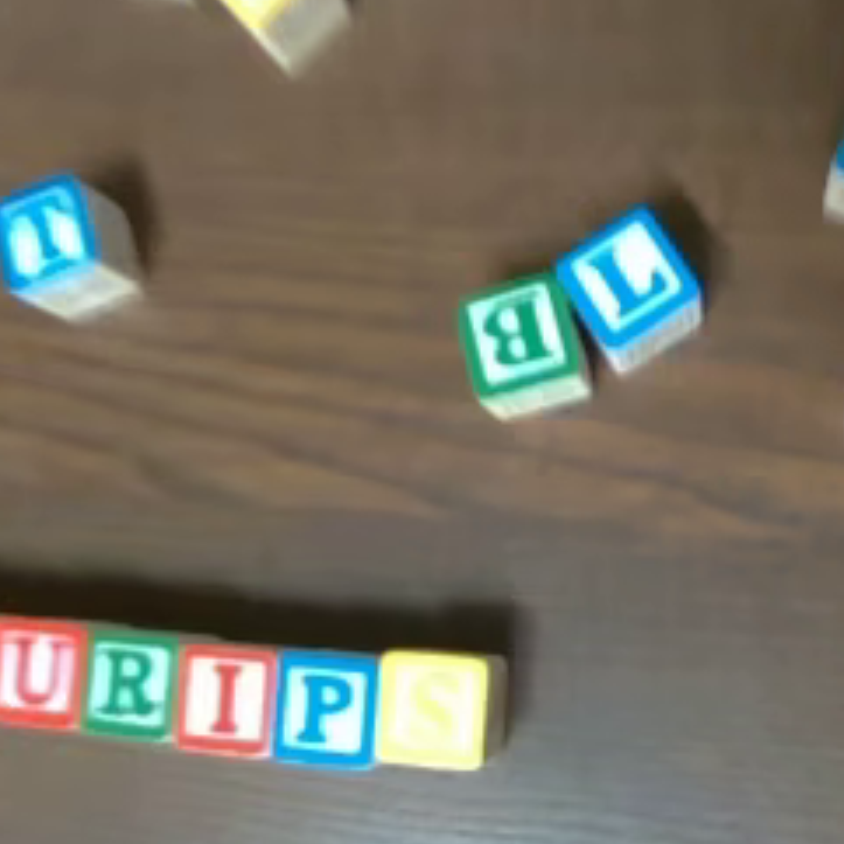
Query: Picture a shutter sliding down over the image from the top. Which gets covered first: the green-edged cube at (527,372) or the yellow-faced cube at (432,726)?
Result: the green-edged cube
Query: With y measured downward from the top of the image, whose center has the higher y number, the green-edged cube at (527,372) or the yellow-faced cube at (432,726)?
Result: the yellow-faced cube
